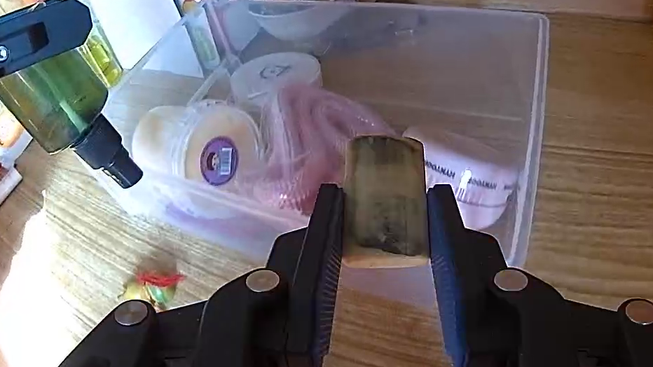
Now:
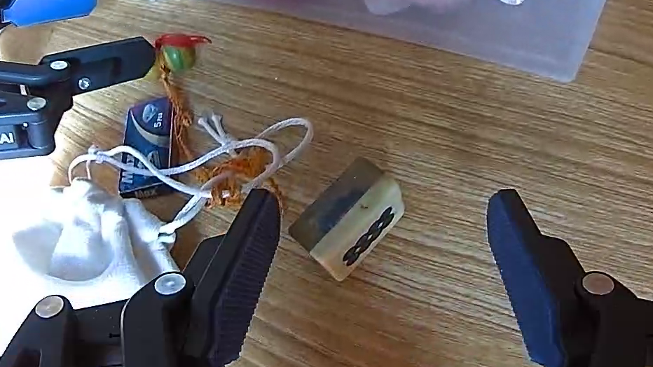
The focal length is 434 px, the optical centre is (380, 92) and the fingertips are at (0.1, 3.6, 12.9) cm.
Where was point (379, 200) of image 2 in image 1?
out of view
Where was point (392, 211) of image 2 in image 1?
out of view
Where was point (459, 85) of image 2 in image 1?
[391, 328]
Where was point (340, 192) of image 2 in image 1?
out of view
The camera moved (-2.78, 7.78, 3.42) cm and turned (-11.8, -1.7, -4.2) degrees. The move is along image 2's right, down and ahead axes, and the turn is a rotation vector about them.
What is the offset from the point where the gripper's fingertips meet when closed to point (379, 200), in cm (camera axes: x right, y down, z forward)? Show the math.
Match in image 1: out of view, so can't triangulate
Depth by eye ≈ 12.7 cm
Right of the camera = (x - centre x) · depth / focal length = (379 - 380) · 12.7 / 434 = 0.0 cm
Down from the camera = (y - centre y) · depth / focal length = (200 - 92) · 12.7 / 434 = 3.2 cm
Offset = (right, down, depth) - fingertips = (0.0, 3.2, 12.7) - (0.1, 3.6, 12.9) = (-0.1, -0.4, -0.2) cm
Between the fingers? yes
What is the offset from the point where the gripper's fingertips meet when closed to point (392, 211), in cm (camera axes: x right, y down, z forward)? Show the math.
Match in image 1: out of view, so can't triangulate
Depth by eye ≈ 13.5 cm
Right of the camera = (x - centre x) · depth / focal length = (392 - 380) · 13.5 / 434 = 0.4 cm
Down from the camera = (y - centre y) · depth / focal length = (211 - 92) · 13.5 / 434 = 3.7 cm
Offset = (right, down, depth) - fingertips = (0.4, 3.7, 13.5) - (0.1, 3.6, 12.9) = (0.3, 0.1, 0.6) cm
Between the fingers? maybe
